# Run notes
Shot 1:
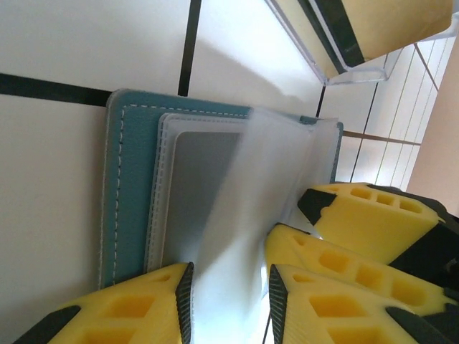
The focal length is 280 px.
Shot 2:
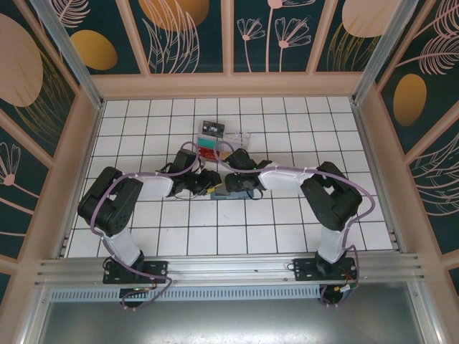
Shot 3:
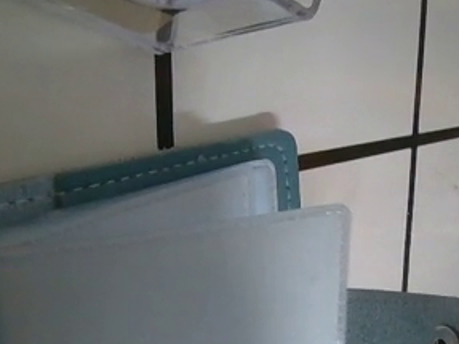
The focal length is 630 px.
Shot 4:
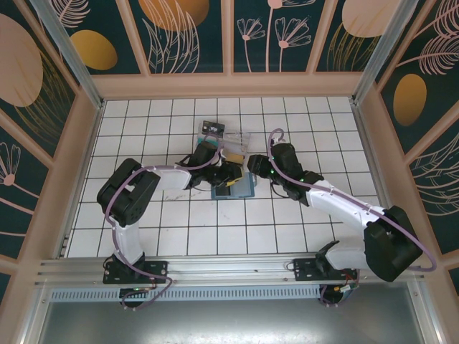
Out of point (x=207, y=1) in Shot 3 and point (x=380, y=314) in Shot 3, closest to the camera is point (x=207, y=1) in Shot 3.
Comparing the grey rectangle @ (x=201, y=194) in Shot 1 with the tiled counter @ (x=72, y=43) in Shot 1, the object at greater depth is the grey rectangle.
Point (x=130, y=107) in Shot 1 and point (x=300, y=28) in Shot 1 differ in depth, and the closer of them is point (x=130, y=107) in Shot 1.
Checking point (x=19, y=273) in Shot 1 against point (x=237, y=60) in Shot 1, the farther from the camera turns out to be point (x=237, y=60) in Shot 1.
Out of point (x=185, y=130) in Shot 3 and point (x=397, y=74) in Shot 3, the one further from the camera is point (x=397, y=74) in Shot 3.
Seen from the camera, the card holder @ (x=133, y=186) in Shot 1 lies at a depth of 77 millimeters.
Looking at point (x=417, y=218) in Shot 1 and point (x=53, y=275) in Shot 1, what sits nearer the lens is point (x=53, y=275) in Shot 1.
